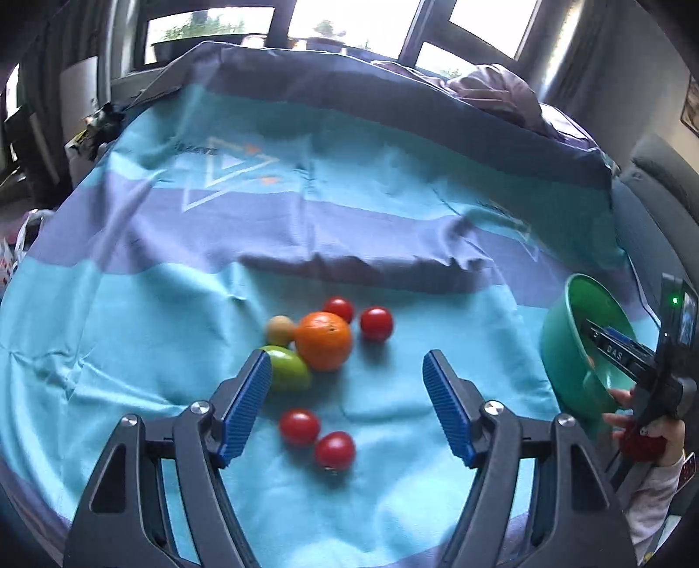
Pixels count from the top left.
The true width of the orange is 42mm.
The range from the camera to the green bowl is 214mm.
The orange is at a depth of 187mm.
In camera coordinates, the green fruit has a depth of 175mm.
